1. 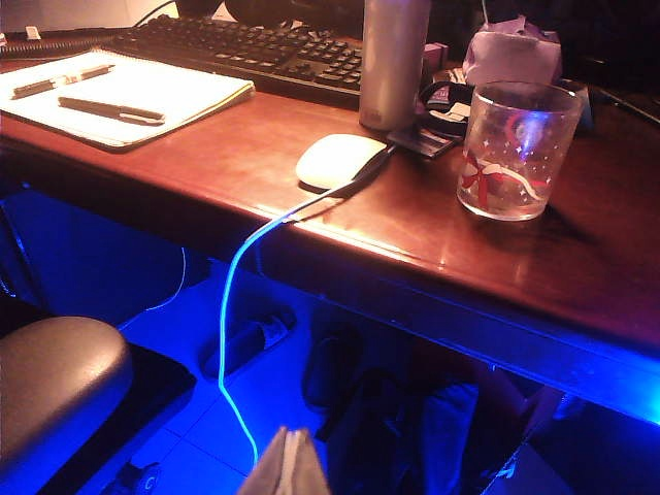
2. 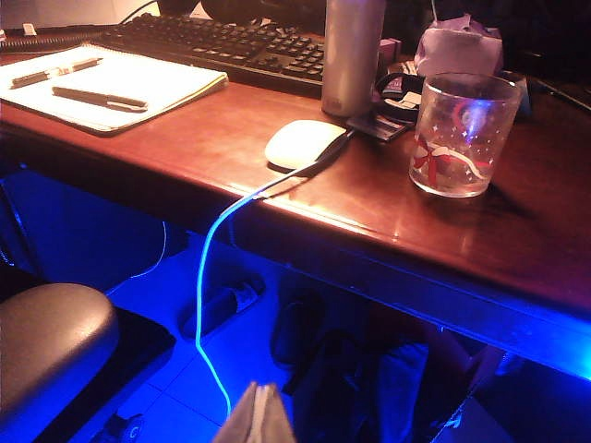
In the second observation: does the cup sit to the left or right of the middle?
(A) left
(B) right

B

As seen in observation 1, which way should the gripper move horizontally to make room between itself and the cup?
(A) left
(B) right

A

